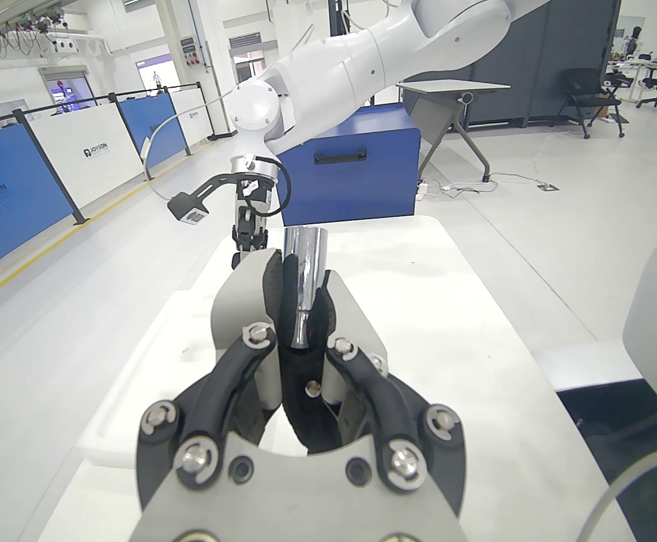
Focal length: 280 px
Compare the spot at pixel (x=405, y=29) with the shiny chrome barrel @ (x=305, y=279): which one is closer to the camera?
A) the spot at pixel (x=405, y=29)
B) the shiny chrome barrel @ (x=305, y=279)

B

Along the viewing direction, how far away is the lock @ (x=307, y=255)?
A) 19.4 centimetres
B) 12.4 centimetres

B

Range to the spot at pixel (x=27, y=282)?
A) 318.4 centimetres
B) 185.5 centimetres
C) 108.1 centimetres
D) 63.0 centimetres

B

